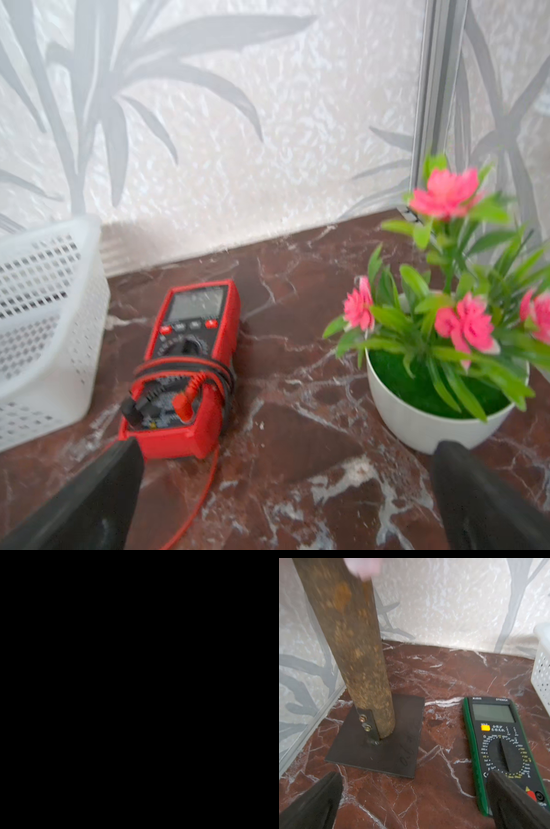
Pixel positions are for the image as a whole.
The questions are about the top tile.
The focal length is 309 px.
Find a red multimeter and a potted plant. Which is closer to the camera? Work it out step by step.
Red multimeter: pixel (192, 367), depth ≈ 25.9 cm
Potted plant: pixel (449, 371), depth ≈ 16.6 cm
Compare the depths: 16.6 < 25.9
Closer to the camera: potted plant
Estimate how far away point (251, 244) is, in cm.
48.6
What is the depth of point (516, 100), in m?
0.326
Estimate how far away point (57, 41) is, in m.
0.356
